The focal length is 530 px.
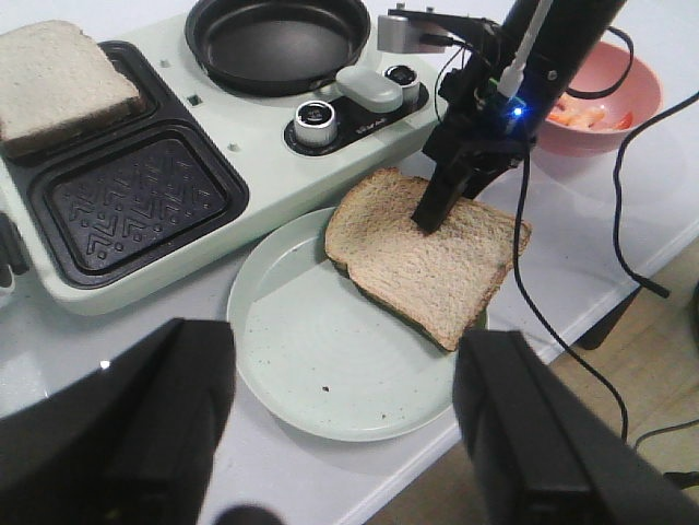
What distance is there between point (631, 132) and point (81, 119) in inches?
17.26

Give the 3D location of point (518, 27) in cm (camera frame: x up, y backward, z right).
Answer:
(12.2, -31.3, 9.7)

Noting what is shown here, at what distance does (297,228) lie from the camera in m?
0.425

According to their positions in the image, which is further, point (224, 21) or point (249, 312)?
point (224, 21)

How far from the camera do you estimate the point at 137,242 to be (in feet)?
1.213

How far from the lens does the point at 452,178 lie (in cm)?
36.2

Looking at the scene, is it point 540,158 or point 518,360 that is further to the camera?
point 540,158

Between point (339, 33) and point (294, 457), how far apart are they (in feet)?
1.227

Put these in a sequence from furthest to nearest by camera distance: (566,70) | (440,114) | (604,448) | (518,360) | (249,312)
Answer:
(440,114), (249,312), (566,70), (518,360), (604,448)

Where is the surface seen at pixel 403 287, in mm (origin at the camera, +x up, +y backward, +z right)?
(-36, -390, 39)

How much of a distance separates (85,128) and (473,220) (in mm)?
313

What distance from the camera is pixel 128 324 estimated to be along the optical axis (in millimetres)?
394

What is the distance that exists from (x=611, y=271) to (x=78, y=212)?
406 millimetres

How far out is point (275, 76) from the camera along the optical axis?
0.472m

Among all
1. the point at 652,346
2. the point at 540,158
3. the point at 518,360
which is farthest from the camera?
the point at 652,346

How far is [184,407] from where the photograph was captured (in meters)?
0.086

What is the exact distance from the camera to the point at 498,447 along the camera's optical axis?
84mm

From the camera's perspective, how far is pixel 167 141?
42.8 centimetres

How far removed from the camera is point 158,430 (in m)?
0.081

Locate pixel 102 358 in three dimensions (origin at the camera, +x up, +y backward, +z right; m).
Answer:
(-0.084, -0.379, -0.174)

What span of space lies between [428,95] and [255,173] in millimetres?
165

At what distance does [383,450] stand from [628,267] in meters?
0.242

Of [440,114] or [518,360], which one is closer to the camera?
[518,360]
